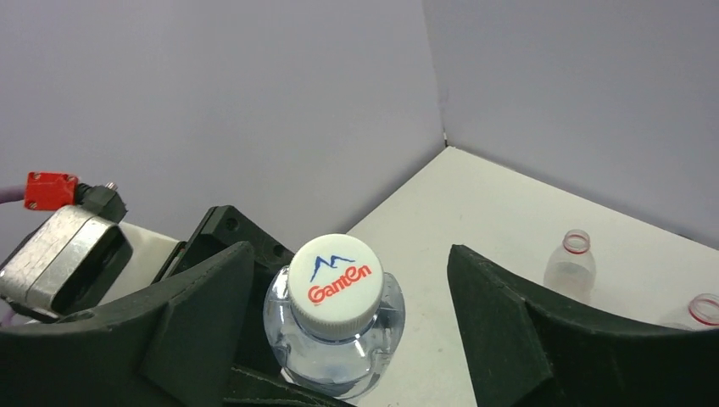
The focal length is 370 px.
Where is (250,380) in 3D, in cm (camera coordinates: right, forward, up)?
(-5.4, 18.4, -8.9)

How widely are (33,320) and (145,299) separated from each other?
0.13 meters

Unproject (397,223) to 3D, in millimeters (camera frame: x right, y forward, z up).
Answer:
(98, 895, -49)

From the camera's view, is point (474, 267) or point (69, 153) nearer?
point (474, 267)

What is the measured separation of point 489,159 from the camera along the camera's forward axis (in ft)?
3.14

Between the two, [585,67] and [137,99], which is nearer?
[137,99]

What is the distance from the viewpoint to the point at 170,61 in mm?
541

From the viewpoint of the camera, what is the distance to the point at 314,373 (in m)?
0.14

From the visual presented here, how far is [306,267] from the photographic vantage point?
0.12 metres

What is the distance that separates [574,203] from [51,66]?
0.94 meters

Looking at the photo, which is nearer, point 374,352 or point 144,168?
point 374,352

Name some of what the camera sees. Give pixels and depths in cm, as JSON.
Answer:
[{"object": "round white screw cap", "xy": [335, 280], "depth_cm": 12.0}]

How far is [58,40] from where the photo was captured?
1.499ft

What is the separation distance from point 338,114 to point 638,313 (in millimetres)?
649

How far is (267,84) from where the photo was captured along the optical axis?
0.65 metres

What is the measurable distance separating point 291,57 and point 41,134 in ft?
1.27

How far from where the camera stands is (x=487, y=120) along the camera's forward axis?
87.8 centimetres

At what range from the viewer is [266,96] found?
659mm
